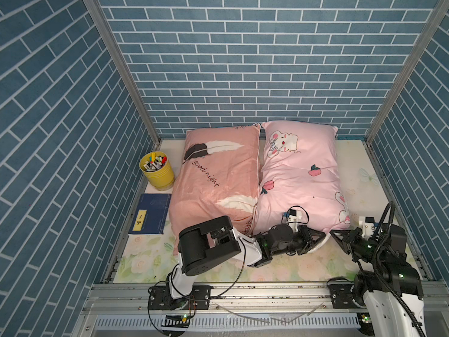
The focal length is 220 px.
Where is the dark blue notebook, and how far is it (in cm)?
(149, 217), 93.2 cm
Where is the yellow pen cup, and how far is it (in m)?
(155, 165), 0.945 m
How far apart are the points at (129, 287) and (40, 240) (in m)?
0.330
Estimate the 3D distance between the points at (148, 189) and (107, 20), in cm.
68.1
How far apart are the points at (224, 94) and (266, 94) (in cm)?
20.0
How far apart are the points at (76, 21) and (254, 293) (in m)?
1.066
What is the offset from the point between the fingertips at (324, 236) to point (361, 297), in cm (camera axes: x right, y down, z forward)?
8.0, 14.9, -10.2
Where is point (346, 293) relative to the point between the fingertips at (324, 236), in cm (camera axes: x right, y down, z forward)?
6.6, 18.5, -2.3
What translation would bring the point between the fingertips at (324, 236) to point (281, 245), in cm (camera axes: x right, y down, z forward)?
-16.4, -1.1, -11.3
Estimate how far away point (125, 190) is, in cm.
97.4
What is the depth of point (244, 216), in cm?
87.2
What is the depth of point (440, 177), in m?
0.788
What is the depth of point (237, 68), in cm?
95.8
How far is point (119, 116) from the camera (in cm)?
92.7
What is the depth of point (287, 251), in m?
0.724
